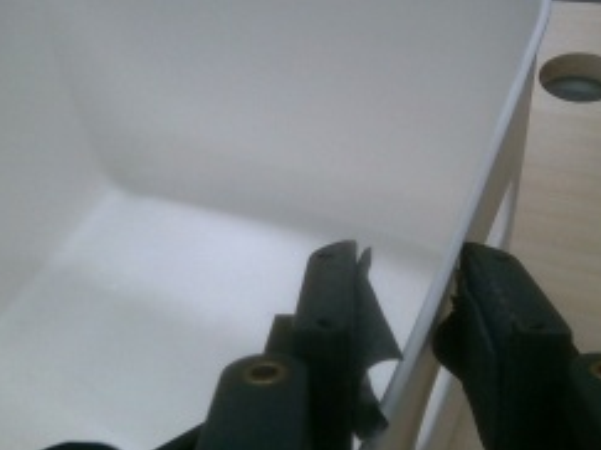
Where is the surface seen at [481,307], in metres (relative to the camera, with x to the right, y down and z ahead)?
(0.028, 0.013, 0.080)

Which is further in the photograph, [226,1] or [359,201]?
[359,201]

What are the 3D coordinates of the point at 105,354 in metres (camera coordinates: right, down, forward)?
(-0.093, 0.063, 0.267)

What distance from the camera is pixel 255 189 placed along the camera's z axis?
0.936ft

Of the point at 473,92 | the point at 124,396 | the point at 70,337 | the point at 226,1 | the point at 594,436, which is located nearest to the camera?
the point at 594,436

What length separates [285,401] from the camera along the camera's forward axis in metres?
0.064

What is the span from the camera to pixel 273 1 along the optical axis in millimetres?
217

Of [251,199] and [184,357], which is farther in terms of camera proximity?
[251,199]

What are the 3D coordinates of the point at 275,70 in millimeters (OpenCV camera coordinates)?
(-10, -67, 239)

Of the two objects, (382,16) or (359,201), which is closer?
(382,16)

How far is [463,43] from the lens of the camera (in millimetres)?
186

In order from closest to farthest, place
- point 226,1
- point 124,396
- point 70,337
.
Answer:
1. point 226,1
2. point 124,396
3. point 70,337

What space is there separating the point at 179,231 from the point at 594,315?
215 millimetres

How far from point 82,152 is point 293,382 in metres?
0.270

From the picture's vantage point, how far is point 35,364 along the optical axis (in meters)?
0.271

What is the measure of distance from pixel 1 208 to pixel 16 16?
91 mm

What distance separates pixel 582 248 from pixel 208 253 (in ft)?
0.624

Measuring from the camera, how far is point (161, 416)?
24.1cm

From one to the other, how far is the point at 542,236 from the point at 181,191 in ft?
0.638

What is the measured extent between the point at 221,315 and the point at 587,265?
17.9cm

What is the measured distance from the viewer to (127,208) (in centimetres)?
31.8

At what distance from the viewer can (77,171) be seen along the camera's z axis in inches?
12.09

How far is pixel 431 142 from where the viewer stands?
0.726 feet
